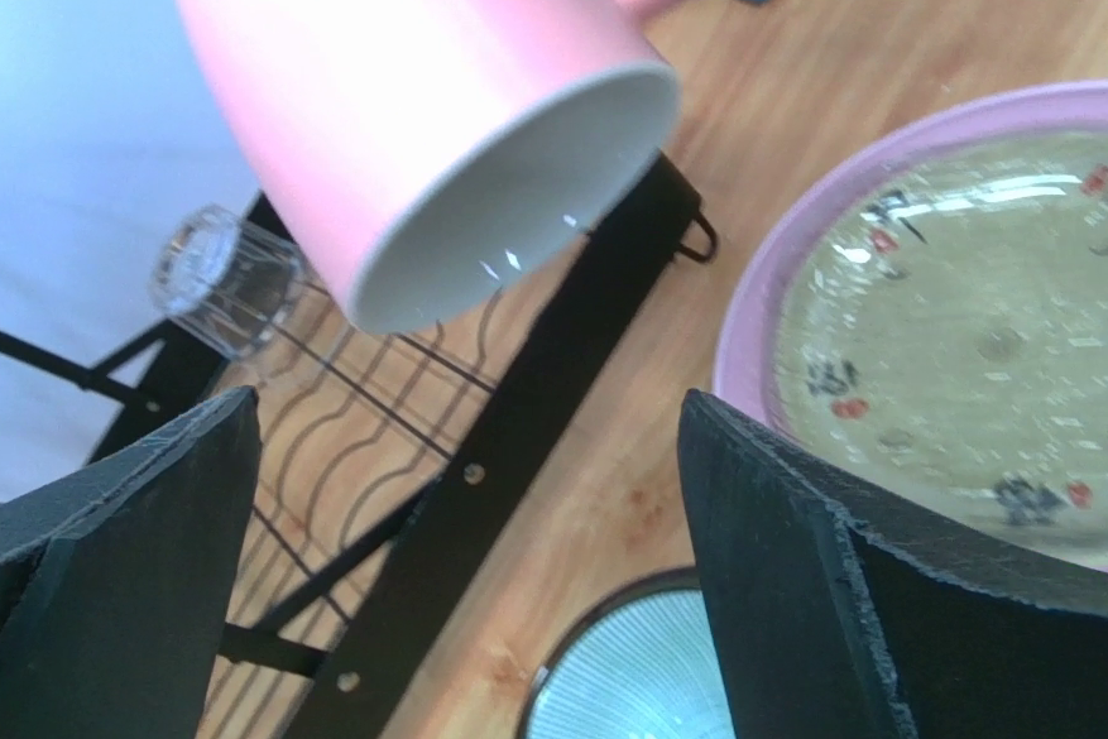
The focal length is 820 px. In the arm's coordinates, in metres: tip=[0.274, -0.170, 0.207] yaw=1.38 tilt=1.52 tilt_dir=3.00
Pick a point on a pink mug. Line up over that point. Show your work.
Pink mug: pixel (413, 58)
Where the gripper would land: (834, 634)
Error right in the image ≈ 0.022 m, after correcting for the viewing angle (in raw pixels, the point is left of the landing spot)
Error up in the image ≈ 0.042 m
Image right, in the arm's axes = (cos(yaw), sin(yaw)) = (cos(1.38), sin(1.38)) = (0.190, 0.982)
Image up, in the arm's axes = (-sin(yaw), cos(yaw)) = (-0.982, 0.190)
Move = error right · image right + error up · image up = 0.022 · (0.190, 0.982) + 0.042 · (-0.982, 0.190) = (-0.037, 0.030) m
Target = tip + move = (0.274, -0.170) + (-0.037, 0.030) = (0.237, -0.140) m
Distance to move = √((-0.037)² + 0.030²) = 0.048 m
Lined up before the move (within 0.02 m)? 0.048 ≥ 0.02, so no
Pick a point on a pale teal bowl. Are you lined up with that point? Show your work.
Pale teal bowl: pixel (631, 684)
Where the gripper would land: (834, 634)
Error right in the image ≈ -0.049 m
Error up in the image ≈ -0.018 m
Image right, in the arm's axes = (cos(yaw), sin(yaw)) = (cos(1.38), sin(1.38)) = (0.190, 0.982)
Image up, in the arm's axes = (-sin(yaw), cos(yaw)) = (-0.982, 0.190)
Move = error right · image right + error up · image up = -0.049 · (0.190, 0.982) + (-0.018) · (-0.982, 0.190) = (0.008, -0.052) m
Target = tip + move = (0.274, -0.170) + (0.008, -0.052) = (0.282, -0.222) m
Distance to move = √(0.008² + (-0.052)²) = 0.053 m
Lined up (within 0.02 m)? 0.053 ≥ 0.02, so no
